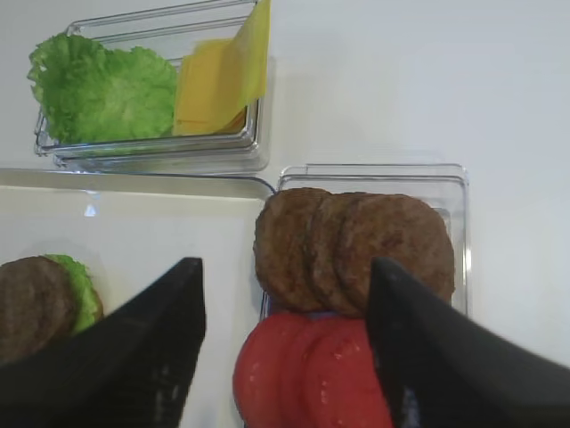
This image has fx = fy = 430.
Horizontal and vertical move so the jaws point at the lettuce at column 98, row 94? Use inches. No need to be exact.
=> 7 in left / 0 in up
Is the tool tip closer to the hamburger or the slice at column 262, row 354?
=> The slice
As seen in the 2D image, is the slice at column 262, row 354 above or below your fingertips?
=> Below
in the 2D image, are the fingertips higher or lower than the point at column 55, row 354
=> Higher
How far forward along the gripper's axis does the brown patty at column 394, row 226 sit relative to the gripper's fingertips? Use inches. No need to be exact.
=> Roughly 7 in
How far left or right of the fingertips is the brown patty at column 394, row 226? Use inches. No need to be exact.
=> 3 in right
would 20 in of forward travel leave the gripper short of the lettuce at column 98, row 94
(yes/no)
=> No
